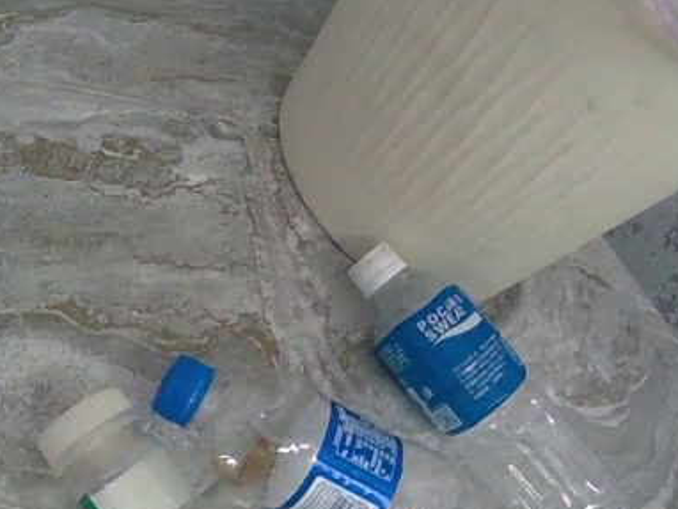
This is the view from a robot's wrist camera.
the blue cap seen at (183,389), width
Tell me briefly.
Something like 20 millimeters.
Give an estimate of the overall length of the blue cap seen at (183,389). Tell me briefly.
Maybe 29 millimeters.
For the blue-capped bottle seen at (313,458) and the white cap seen at (380,265), which is farther from the camera? Tell me briefly.
the white cap
